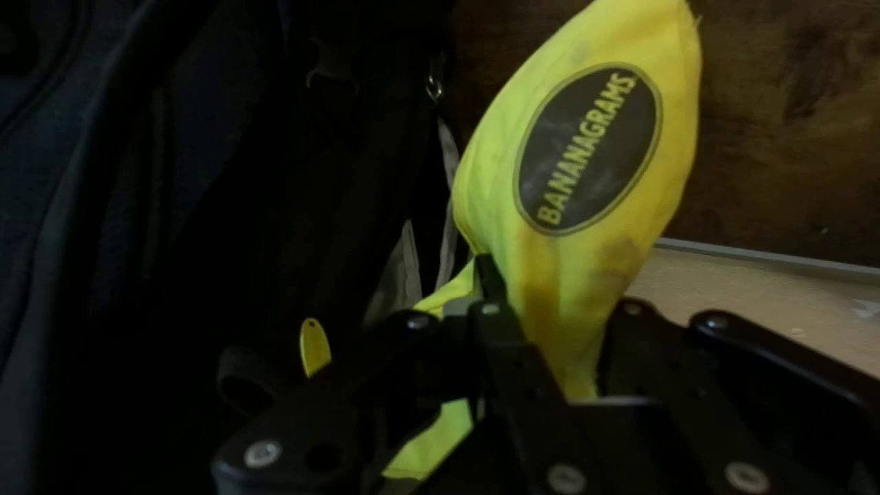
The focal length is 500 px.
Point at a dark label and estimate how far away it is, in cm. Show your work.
Pixel: (594, 133)
Endpoints: (536, 229), (635, 68)
Size in pixels = √((635 - 536)² + (229 - 68)²) = 189 px
Actual size ≈ 4.4 cm
Distance from the camera = focal length · actual size / size in pixels = 500 · 4.4 / 189 = 11.6 cm
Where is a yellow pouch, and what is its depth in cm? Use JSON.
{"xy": [579, 157], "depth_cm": 12.2}
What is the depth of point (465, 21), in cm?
33.5
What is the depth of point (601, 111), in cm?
12.0
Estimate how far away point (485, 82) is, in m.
0.351
